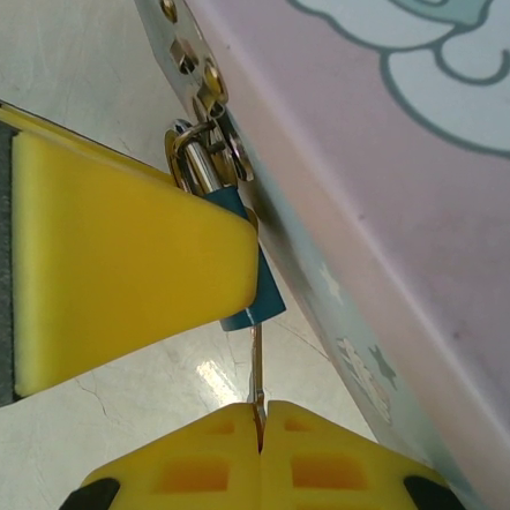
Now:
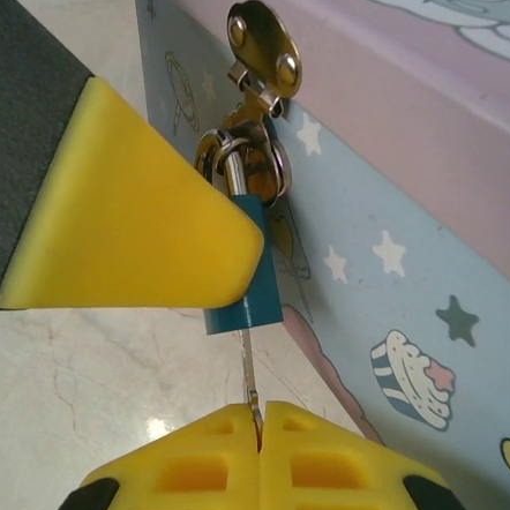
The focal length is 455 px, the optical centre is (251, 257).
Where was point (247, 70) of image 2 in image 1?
moved
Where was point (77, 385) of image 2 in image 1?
[95, 374]
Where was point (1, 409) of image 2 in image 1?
[36, 412]
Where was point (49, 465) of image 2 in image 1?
[94, 451]
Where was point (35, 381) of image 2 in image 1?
hidden
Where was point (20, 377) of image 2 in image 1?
hidden
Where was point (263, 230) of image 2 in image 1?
moved
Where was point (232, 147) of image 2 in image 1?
moved
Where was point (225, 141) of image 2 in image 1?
moved
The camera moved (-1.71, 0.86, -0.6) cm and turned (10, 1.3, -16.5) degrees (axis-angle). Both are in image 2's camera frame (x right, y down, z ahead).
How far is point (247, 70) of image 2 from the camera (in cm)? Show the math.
Match in image 1: it moved, so can't triangulate
Depth ~ 8.8 cm
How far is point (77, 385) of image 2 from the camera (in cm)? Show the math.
Match in image 1: (95, 374)
Lens distortion: small
With the camera's turn undone = (95, 374) rotated by (-10, -1.3, 16.5) degrees = (34, 408)
Disparity in x = 34 - 77 = -43 px
Pixels from centre = 34 - 251 = -217 px
Depth = (focal length * move right - pixels from centre * move ahead) / disparity = (455 * (-1.71) - (-217) * (-0.6)) / (-43) = (-778.05 - 130.2) / (-43) = -908.25 / (-43) = 21.1 cm
